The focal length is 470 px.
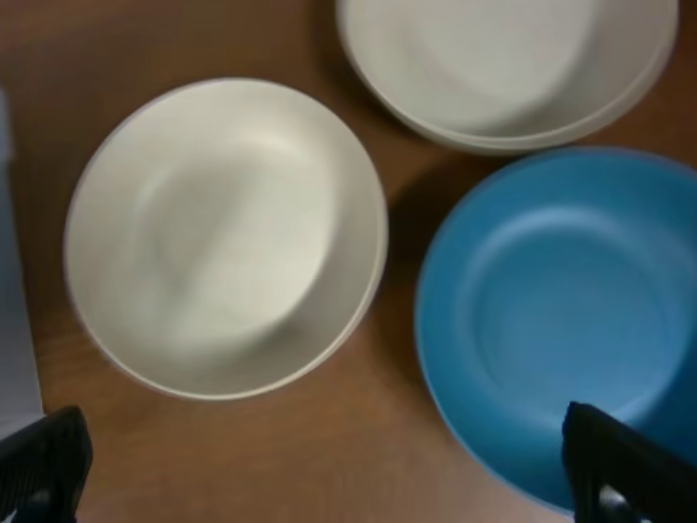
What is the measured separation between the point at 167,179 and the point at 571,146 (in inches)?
11.21

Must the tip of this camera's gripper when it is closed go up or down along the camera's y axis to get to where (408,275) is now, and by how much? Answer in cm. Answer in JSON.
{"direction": "up", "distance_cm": 2.5}

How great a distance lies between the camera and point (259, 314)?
322 mm

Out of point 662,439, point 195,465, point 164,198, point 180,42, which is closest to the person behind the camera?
point 662,439

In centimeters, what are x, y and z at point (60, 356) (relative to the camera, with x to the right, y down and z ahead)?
(-20.8, 6.9, 32.5)

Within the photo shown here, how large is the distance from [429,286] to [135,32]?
31.6 cm

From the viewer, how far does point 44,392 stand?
1.052 feet

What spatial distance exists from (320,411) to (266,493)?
6.2cm

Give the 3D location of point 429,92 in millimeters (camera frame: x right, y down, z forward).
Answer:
(58, -122, 345)

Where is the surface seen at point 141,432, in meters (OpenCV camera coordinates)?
(-0.141, 0.117, 0.312)

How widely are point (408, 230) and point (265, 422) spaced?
161mm

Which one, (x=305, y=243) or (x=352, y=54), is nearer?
(x=352, y=54)

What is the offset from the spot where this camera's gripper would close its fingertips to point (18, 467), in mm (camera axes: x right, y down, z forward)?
(-47, -1, -22)

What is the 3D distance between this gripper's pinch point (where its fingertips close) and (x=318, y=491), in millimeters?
233

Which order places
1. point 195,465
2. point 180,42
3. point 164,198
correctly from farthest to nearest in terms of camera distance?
1. point 180,42
2. point 164,198
3. point 195,465

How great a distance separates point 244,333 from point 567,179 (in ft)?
0.747

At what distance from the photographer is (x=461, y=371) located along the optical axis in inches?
11.48

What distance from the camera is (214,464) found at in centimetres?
30.5

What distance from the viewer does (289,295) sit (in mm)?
324

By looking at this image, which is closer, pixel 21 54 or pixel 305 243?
pixel 305 243

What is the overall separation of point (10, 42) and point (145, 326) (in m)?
0.288

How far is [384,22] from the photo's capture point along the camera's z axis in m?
0.340

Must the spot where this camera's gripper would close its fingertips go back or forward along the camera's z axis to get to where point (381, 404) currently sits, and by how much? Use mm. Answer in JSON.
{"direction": "forward", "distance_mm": 212}

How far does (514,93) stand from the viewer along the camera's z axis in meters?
0.342

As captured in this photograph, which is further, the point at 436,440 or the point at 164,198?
the point at 164,198

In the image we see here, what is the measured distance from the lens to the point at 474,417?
27.8 centimetres

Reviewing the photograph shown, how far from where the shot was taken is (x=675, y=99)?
335 millimetres
